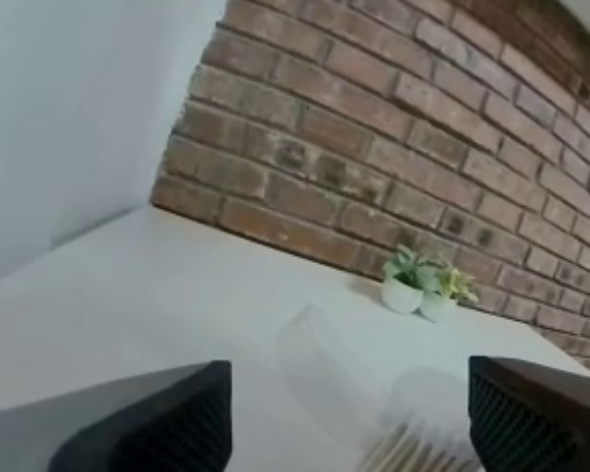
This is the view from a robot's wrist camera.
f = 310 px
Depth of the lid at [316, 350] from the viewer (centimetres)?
Approximately 27.2 cm.

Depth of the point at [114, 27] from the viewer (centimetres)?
Approximately 23.7 cm.

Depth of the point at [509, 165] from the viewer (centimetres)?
Approximately 49.1 cm.

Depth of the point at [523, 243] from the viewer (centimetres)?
Approximately 53.4 cm.

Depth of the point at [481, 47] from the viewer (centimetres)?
Approximately 43.3 cm.

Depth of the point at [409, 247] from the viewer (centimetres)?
Approximately 51.4 cm.

